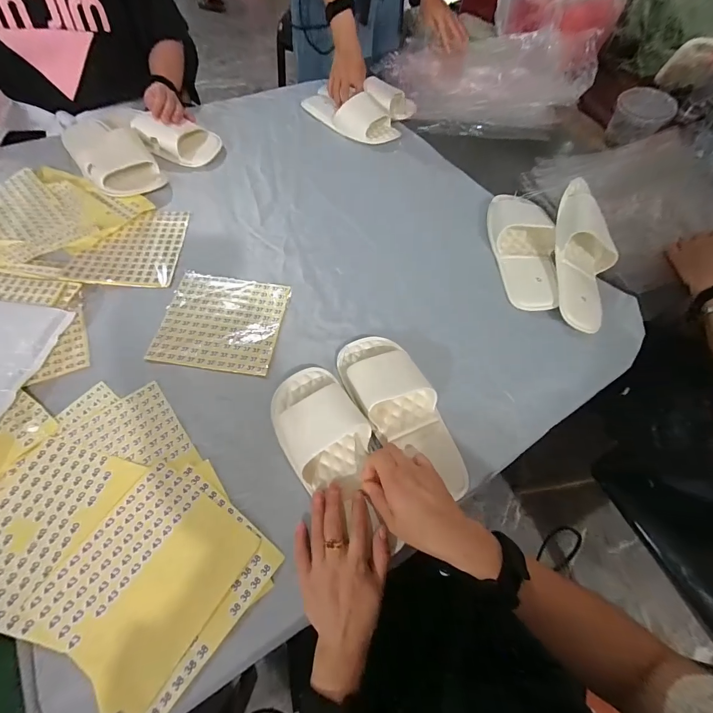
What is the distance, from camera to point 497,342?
0.507 metres

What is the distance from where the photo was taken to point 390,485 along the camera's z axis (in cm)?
33.6

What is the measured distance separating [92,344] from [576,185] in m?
0.813

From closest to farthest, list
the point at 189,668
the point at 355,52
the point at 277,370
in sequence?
the point at 189,668
the point at 277,370
the point at 355,52

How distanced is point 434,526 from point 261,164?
70.8 cm

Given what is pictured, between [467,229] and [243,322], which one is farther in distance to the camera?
[467,229]

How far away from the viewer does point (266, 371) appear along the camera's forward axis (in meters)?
0.462

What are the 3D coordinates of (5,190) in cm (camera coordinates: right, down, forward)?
(-62.3, -29.5, 59.4)

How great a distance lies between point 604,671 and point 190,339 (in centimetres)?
57.3

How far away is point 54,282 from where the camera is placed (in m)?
0.501

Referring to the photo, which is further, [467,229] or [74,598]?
[467,229]

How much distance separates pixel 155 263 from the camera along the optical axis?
0.545 meters

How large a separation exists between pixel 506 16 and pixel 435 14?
0.287 meters

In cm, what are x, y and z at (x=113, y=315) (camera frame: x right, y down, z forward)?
(-35.8, -6.0, 49.2)

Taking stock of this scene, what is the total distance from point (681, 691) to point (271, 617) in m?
0.337

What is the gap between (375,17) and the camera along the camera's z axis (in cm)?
92.2

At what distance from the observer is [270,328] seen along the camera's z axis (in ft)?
1.620

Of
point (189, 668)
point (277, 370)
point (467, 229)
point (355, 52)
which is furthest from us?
point (355, 52)

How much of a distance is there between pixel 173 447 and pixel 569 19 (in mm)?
1476

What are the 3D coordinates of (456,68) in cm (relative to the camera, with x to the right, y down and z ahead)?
(26.7, -76.5, 89.0)

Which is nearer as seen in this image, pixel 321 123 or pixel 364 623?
pixel 364 623

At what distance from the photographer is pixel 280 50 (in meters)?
1.640

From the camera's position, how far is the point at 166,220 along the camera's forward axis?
1.924 feet
